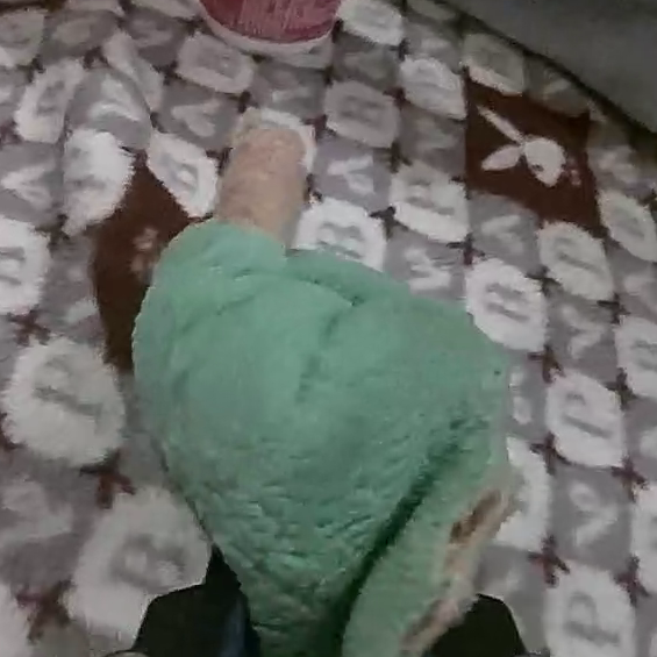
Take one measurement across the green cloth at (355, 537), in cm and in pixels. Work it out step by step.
Physical span ≈ 4.1 cm
Opposite edges: (241, 592), (510, 464)
Apparent span = sqrt((510 - 241)^2 + (592 - 464)^2) = 298 px
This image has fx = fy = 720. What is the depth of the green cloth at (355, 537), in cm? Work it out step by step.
Distance = focal length * physical span / apparent span = 720 * 4.1 / 298 = 9.9 cm
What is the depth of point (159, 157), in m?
0.18
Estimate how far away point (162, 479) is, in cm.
14.4
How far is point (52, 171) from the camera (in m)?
0.17
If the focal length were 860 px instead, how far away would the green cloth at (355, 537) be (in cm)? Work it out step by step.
Distance = focal length * physical span / apparent span = 860 * 4.1 / 298 = 11.8 cm
